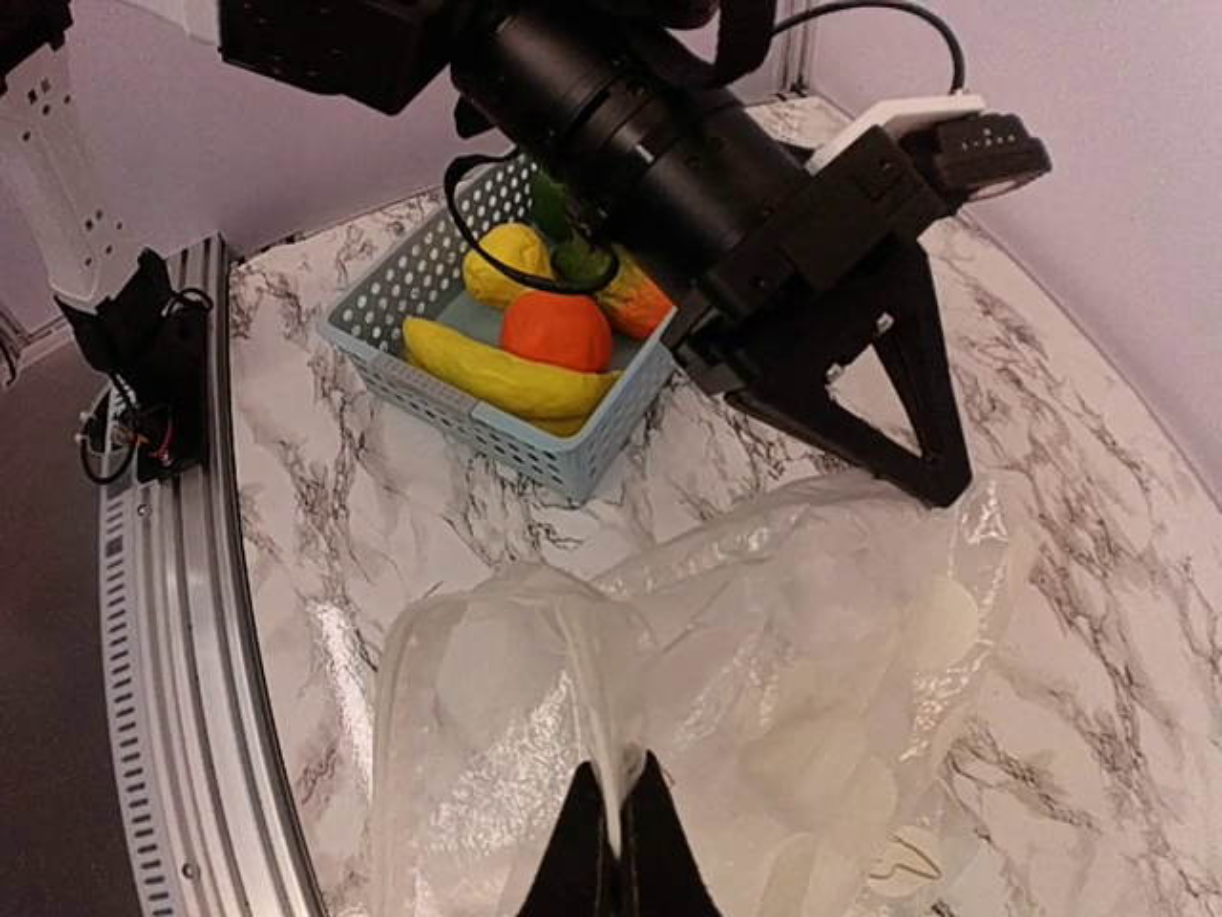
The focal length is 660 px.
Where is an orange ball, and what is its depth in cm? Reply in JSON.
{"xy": [558, 329], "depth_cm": 41.2}
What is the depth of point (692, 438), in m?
0.441
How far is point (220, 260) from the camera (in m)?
0.604
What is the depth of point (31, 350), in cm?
56.1
